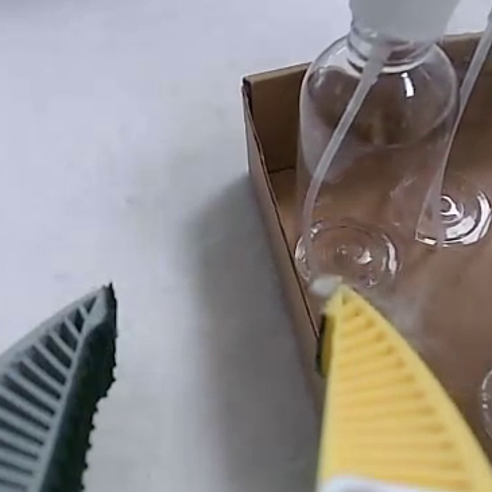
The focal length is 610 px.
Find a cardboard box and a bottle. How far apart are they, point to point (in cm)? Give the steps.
Cardboard box: pixel (271, 93), depth ≈ 23.5 cm
Bottle: pixel (379, 115), depth ≈ 17.5 cm
Offset in the image plane ≈ 2.7 cm
Depth offset = 23.5 - 17.5 = 6.0 cm
Total distance = sqrt(offset in the image plane^2 + depth offset^2) = sqrt(2.7^2 + 6.0^2) = 6.6 cm
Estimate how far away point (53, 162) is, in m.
0.291
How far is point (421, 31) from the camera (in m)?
0.156
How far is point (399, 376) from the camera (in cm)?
9.5
